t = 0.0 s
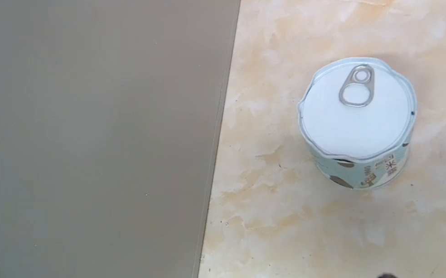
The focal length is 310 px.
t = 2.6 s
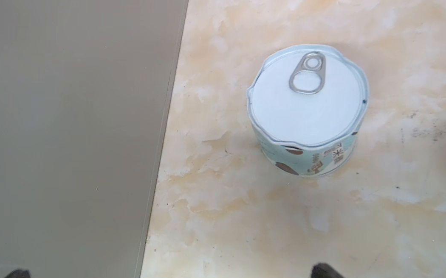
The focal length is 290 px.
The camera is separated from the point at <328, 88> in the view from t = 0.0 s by 8.6 in.
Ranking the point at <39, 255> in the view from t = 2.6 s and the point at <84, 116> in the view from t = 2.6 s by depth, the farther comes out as the point at <84, 116> in the view from t = 2.6 s.
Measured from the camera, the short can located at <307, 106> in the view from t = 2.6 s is 7.9 in away.
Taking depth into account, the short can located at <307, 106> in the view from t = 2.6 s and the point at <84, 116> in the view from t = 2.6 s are 5.9 in apart.
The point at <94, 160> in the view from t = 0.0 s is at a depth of 6.9 in.
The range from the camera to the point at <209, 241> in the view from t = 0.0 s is 11.0 in.
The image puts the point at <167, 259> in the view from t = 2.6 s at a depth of 9.8 in.
